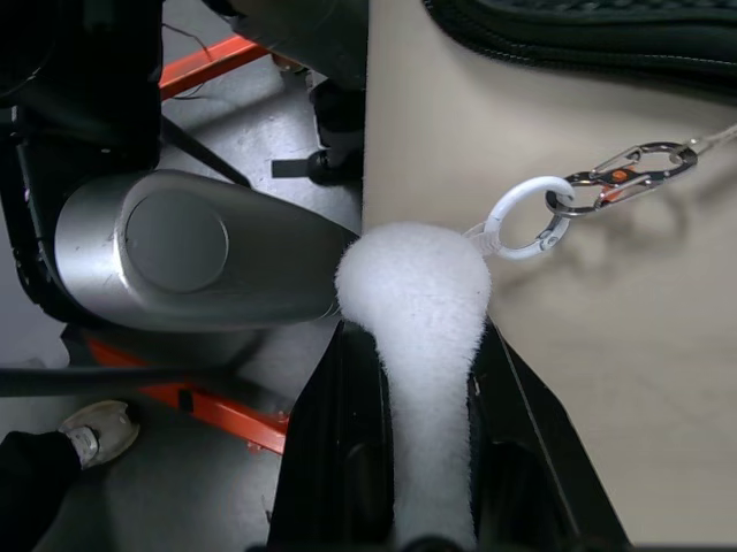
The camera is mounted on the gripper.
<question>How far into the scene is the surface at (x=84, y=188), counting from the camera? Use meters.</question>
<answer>Around 0.230 meters.</answer>
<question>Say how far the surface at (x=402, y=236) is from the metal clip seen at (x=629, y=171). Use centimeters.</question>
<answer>5.9 centimeters</answer>
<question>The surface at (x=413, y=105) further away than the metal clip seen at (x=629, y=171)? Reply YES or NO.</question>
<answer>YES.</answer>
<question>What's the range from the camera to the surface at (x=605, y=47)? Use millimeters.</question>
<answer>About 107 millimeters from the camera.</answer>
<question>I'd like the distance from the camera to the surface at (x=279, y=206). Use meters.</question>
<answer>0.308 meters.</answer>
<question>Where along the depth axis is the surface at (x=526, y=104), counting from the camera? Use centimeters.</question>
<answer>Its depth is about 11.8 centimeters.</answer>
